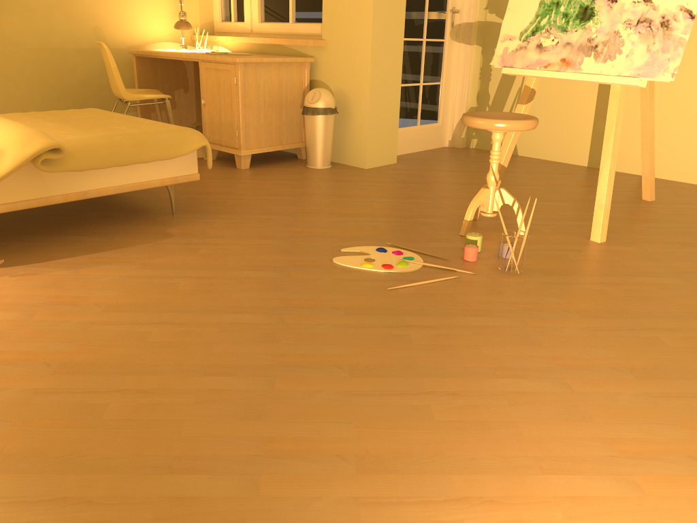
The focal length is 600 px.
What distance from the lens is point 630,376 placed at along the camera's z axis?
169cm

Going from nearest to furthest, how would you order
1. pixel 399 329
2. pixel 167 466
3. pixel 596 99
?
1. pixel 167 466
2. pixel 399 329
3. pixel 596 99

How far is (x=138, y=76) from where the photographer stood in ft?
15.6

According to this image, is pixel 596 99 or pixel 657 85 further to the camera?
pixel 596 99

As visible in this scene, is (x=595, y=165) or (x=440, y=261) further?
(x=595, y=165)

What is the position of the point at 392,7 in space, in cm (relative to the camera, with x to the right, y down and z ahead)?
(29, -169, 401)

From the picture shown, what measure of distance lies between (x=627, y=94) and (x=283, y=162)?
249cm

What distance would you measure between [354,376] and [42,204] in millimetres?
1634

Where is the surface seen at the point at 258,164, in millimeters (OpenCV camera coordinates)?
(-639, -687, 4277)

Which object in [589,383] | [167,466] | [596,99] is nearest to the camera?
[167,466]

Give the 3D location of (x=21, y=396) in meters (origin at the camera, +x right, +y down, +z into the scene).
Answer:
(-0.82, 0.34, 1.51)

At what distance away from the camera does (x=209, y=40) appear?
503 centimetres

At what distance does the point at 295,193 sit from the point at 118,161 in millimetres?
1135

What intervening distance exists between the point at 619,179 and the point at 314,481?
3.66 metres

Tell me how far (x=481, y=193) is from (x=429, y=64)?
7.55 ft

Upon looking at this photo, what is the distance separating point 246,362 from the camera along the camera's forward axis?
170cm

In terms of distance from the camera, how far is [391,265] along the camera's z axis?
243 centimetres

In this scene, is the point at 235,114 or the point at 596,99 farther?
the point at 596,99

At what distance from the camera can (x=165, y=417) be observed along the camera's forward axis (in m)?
1.45

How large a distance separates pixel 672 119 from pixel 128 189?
3.54m

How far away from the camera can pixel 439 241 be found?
2.78 meters

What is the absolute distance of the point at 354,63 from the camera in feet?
13.4

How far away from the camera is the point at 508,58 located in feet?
10.6
